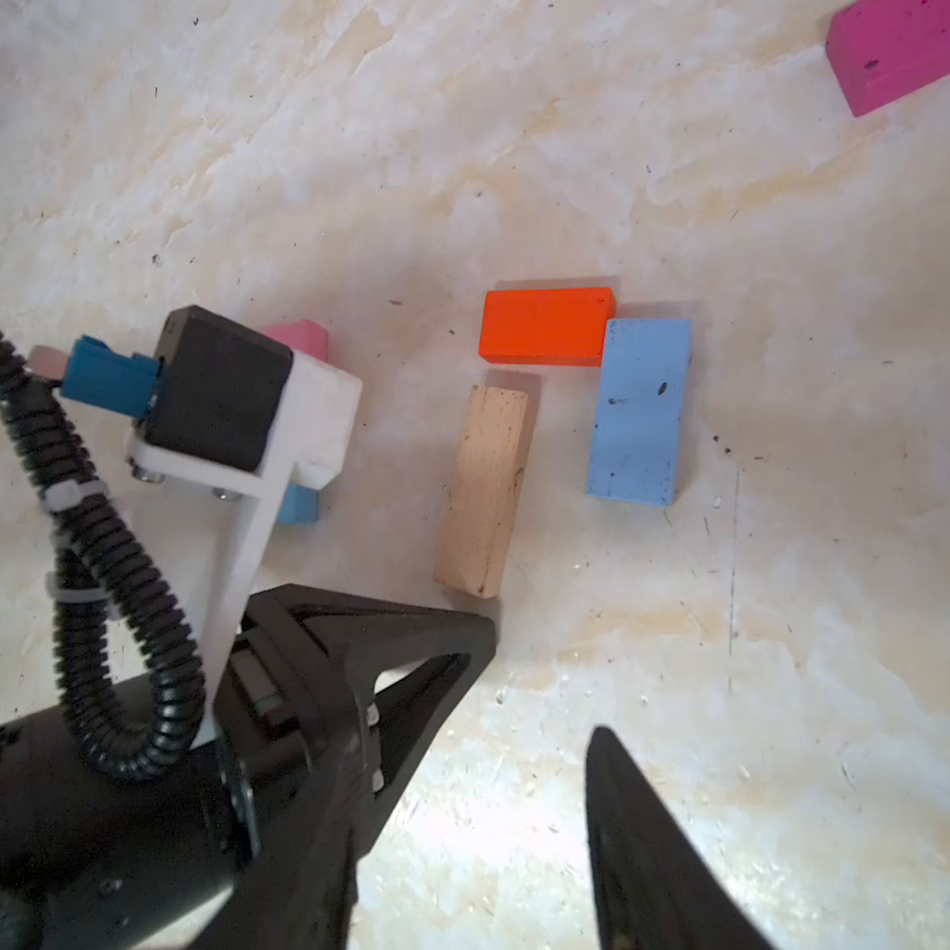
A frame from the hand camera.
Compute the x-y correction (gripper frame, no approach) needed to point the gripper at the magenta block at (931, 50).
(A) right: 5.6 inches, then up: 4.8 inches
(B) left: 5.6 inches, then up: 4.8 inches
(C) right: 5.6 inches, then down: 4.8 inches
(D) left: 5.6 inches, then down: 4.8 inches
A

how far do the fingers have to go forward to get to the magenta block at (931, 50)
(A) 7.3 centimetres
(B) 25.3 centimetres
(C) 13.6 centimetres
C

